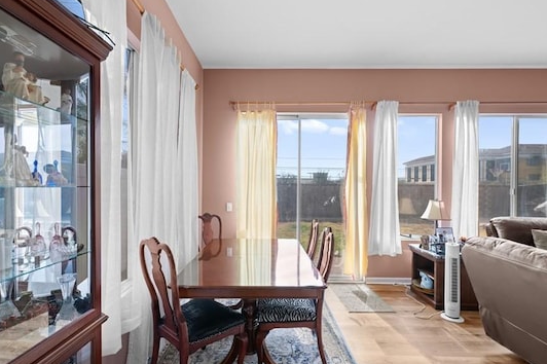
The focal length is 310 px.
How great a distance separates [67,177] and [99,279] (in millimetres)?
387

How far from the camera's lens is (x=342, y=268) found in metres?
4.05

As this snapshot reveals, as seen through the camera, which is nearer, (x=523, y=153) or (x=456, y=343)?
(x=456, y=343)

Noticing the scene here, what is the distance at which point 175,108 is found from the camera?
2510mm

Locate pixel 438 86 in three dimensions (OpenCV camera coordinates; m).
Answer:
(2.13, -1.23, 4.12)

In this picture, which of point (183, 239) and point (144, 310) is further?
point (183, 239)

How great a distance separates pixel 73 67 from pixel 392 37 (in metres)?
3.17

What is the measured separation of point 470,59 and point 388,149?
1427 mm

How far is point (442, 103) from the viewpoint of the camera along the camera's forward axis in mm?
4114

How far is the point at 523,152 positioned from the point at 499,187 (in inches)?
22.0

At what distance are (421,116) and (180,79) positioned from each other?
3.14 metres

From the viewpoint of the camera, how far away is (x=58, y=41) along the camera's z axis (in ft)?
2.97

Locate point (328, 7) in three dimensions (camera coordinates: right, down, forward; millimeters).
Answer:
(472, -1509, 2735)

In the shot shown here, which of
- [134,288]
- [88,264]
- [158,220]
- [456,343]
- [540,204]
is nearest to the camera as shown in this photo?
[88,264]

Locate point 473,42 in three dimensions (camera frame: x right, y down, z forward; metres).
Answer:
(2.15, -1.50, 3.45)

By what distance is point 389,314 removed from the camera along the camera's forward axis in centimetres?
311

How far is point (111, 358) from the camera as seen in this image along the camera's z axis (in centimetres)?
175

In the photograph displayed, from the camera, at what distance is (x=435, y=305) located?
3273mm

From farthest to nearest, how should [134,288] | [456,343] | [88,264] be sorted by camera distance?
1. [456,343]
2. [134,288]
3. [88,264]

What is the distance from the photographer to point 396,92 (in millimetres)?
4109

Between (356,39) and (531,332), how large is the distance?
2921 mm

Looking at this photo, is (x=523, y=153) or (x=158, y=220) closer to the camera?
(x=158, y=220)

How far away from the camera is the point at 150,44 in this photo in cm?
209
